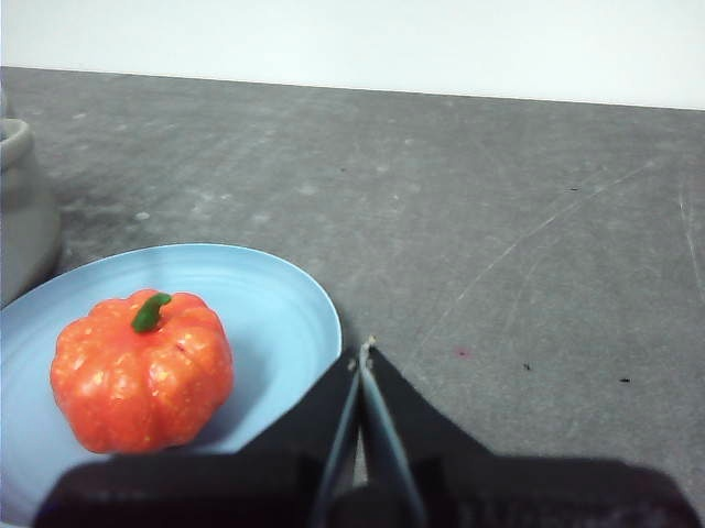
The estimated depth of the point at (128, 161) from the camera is fifty-two centimetres.
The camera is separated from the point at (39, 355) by twenty-eight centimetres.
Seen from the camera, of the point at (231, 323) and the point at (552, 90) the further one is the point at (552, 90).
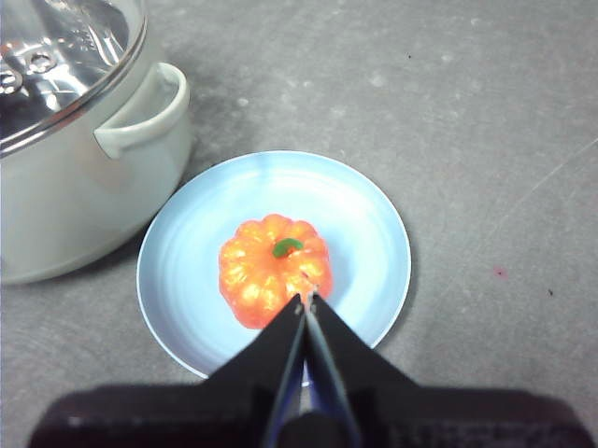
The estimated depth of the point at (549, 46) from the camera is forty-eight centimetres.
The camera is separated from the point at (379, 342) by thirty centimetres.
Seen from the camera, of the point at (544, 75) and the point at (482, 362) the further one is the point at (544, 75).
